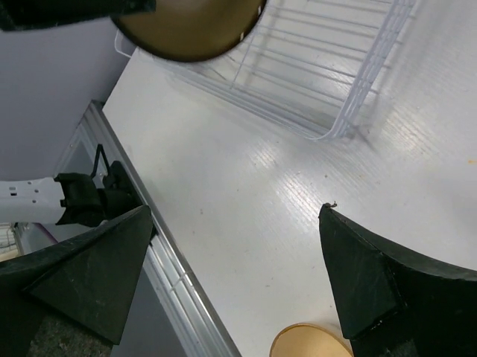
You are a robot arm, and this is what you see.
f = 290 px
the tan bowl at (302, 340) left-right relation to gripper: Right
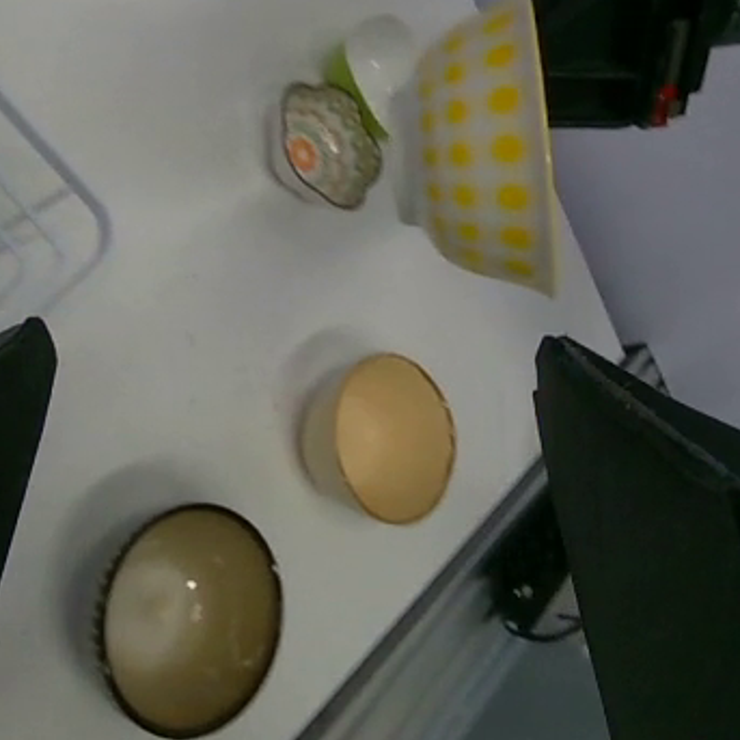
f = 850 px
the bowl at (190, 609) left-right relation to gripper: Left
